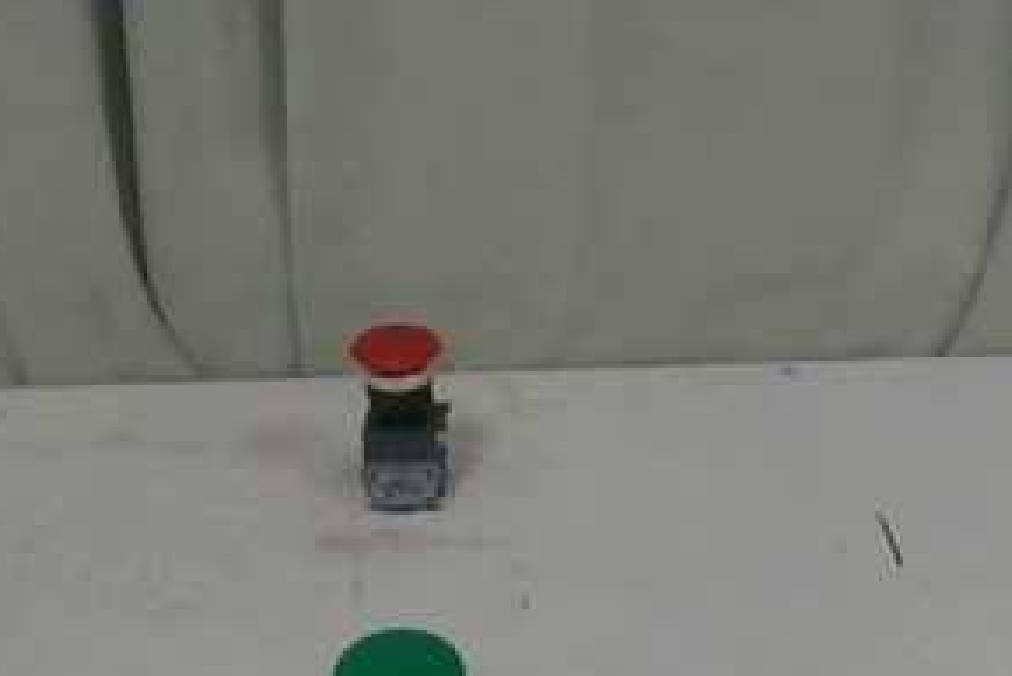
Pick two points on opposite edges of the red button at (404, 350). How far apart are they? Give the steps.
Actual size ≈ 3.7 cm
Opposite edges: (351, 350), (439, 350)
Size in the image = 439 − 351 = 88 px
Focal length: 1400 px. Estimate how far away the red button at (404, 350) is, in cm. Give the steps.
Depth = focal length × actual size ÷ size in the image = 1400 × 3.7 ÷ 88 = 58.9 cm
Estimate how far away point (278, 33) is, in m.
0.598
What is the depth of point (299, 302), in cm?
68.4
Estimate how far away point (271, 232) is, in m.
0.658
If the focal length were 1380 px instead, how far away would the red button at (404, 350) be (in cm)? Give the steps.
Depth = focal length × actual size ÷ size in the image = 1380 × 3.7 ÷ 88 = 58.0 cm
